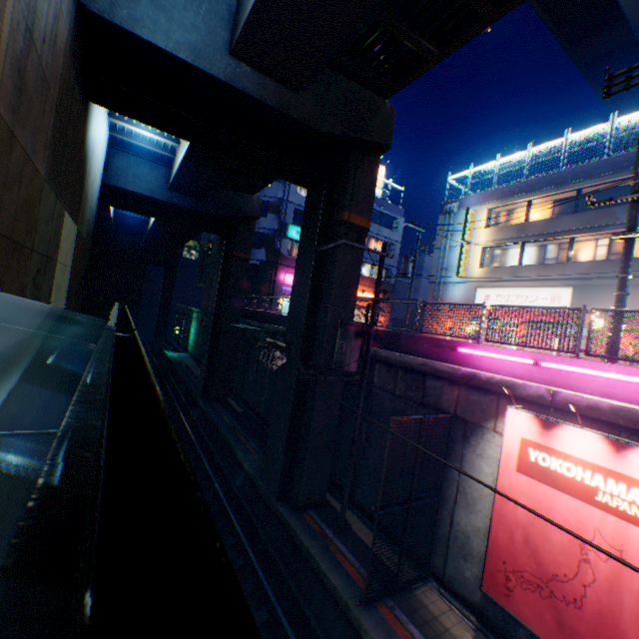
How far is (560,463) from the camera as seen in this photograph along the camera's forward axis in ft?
21.6

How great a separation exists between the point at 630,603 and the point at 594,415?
3.12m

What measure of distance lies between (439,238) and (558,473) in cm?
2384

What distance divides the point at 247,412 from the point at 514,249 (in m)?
22.3

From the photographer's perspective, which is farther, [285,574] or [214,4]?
[285,574]

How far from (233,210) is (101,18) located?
1538 cm

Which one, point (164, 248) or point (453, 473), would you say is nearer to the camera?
point (453, 473)

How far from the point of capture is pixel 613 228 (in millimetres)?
17656

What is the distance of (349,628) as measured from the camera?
8062mm

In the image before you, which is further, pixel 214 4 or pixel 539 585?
pixel 214 4

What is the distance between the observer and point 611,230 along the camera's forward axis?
17719 millimetres

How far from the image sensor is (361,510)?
12109 mm

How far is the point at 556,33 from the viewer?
24672 millimetres

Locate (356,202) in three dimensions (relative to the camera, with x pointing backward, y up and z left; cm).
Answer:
(-1201, 441, -141)

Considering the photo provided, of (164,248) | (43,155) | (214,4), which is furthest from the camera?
(164,248)

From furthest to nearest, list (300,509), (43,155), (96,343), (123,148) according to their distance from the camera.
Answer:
1. (123,148)
2. (300,509)
3. (43,155)
4. (96,343)

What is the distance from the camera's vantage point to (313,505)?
1209 cm

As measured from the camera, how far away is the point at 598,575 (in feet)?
19.3

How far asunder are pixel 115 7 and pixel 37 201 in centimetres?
503

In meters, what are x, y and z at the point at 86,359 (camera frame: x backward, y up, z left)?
(-30.31, -3.84, 22.12)

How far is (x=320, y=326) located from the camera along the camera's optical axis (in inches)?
471

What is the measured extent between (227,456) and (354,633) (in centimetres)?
1064

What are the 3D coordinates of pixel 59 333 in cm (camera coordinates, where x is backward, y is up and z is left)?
(-320, -15, 261)
